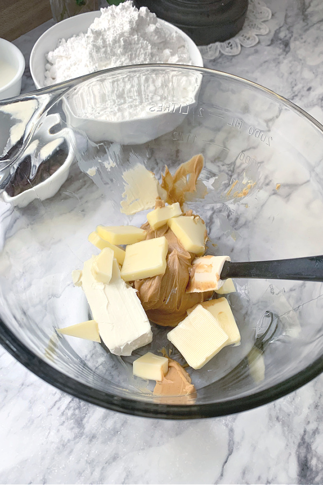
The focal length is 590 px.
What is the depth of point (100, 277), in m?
0.41
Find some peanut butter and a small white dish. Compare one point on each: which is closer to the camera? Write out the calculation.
Peanut butter: pixel (169, 284), depth ≈ 42.6 cm
Small white dish: pixel (78, 28), depth ≈ 55.9 cm
Depths: 42.6 < 55.9
Answer: peanut butter
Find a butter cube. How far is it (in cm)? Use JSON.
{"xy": [198, 337], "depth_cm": 40.2}
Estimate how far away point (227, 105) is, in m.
0.44
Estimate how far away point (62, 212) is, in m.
0.44
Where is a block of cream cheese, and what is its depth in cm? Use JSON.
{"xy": [116, 311], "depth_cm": 40.5}
